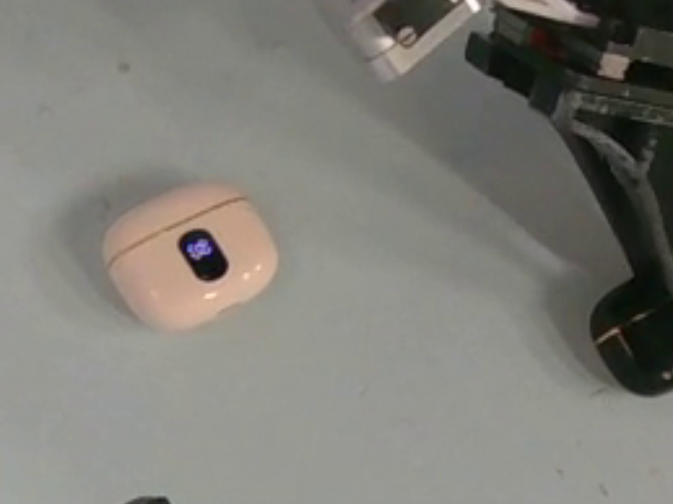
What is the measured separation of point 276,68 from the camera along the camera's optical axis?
1.476 ft

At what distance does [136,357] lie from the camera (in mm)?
390

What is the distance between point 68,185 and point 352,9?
13.6 cm

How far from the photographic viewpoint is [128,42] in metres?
0.444

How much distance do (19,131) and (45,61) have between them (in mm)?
30

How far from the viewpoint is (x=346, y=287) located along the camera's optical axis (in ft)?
1.360

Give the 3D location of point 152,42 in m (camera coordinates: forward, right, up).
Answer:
(0.446, -0.066, 0.077)

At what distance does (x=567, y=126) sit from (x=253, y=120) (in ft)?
0.466

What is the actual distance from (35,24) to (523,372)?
0.219 m

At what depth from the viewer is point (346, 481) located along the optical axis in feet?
1.256

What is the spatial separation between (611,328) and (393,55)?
141mm

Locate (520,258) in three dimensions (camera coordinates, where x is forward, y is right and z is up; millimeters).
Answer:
(432, 72, -3)

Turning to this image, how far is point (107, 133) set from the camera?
426 mm

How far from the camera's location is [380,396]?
39.8 cm

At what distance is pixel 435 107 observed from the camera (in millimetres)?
455

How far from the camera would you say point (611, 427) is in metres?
0.407

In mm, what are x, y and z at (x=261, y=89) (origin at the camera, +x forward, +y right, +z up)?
(445, -27, 61)
